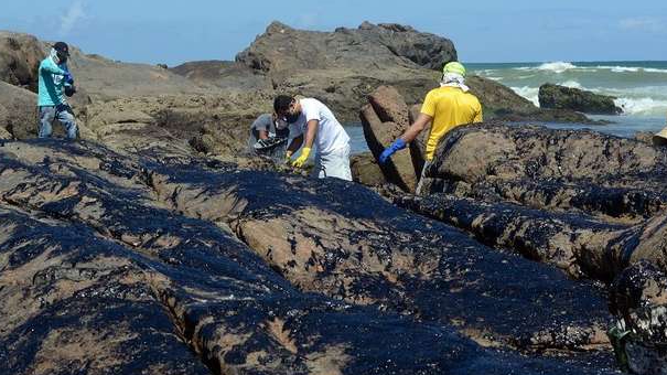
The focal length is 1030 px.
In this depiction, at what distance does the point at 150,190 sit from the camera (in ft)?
22.4

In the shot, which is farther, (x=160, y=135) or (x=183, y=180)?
(x=160, y=135)

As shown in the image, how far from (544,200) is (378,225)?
1644mm

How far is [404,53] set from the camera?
52140 millimetres

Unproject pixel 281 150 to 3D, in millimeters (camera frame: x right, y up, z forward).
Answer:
(-604, 431, 12046)

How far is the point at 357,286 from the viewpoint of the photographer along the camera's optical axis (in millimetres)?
5571

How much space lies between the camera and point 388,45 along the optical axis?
51.9 meters

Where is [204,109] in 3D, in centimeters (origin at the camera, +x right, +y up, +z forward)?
(-369, 222, 2953)

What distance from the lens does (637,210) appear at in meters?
6.59

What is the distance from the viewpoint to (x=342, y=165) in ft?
33.9

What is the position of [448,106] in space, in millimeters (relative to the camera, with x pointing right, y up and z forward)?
(1068, 755, 9616)

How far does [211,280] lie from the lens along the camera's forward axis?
4.81 m

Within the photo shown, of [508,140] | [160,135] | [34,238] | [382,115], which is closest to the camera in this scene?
[34,238]

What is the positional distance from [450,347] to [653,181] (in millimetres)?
3887

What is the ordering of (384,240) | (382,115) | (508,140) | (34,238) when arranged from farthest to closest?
(382,115)
(508,140)
(384,240)
(34,238)

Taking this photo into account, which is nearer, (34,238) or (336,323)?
(336,323)

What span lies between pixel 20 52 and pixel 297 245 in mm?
24387

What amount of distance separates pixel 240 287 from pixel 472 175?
4044mm

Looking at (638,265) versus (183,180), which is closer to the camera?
(638,265)

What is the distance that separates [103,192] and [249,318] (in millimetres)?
2417

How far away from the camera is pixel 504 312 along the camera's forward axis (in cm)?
531

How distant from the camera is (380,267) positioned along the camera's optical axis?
18.9 feet

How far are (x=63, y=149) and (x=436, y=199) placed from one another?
2.64 meters
